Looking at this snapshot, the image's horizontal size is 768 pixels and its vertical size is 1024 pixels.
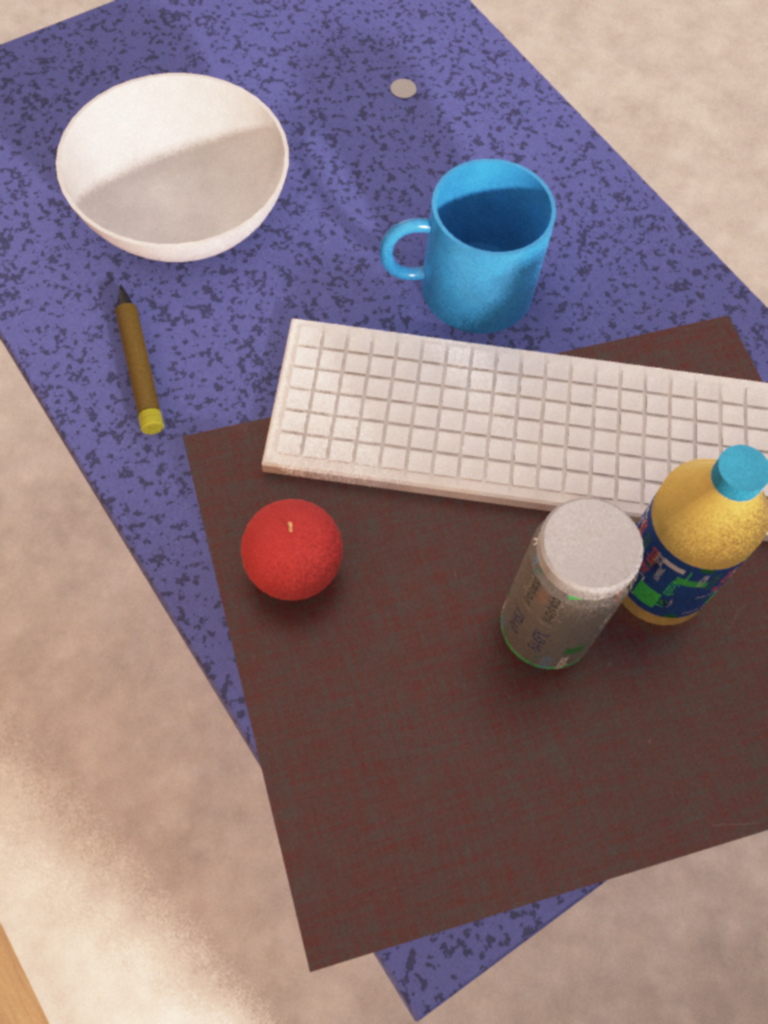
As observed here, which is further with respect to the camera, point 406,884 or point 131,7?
point 131,7

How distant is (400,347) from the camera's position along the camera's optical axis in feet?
2.629

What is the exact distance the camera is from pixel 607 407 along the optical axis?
0.788 meters

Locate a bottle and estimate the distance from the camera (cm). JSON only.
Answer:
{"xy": [699, 533], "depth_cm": 62.1}

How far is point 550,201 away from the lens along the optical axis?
0.770 metres

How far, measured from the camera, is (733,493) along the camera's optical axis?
0.593 metres

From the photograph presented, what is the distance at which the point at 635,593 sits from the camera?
71.2 cm

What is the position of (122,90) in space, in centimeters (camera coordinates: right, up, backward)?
(-20.9, 33.7, -84.3)

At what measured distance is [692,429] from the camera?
2.566 ft

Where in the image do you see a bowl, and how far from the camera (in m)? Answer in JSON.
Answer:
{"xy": [173, 165], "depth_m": 0.883}

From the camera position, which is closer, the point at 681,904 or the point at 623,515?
the point at 623,515

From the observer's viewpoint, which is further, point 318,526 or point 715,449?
point 715,449

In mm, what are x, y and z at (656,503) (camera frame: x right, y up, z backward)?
(167, 5, -647)

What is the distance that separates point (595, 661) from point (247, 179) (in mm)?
480

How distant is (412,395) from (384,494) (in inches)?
3.10

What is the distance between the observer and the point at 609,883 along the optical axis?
1.243 meters

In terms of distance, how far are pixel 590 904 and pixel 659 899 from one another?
8.3cm

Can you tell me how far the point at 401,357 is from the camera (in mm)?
798

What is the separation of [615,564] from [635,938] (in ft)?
2.606
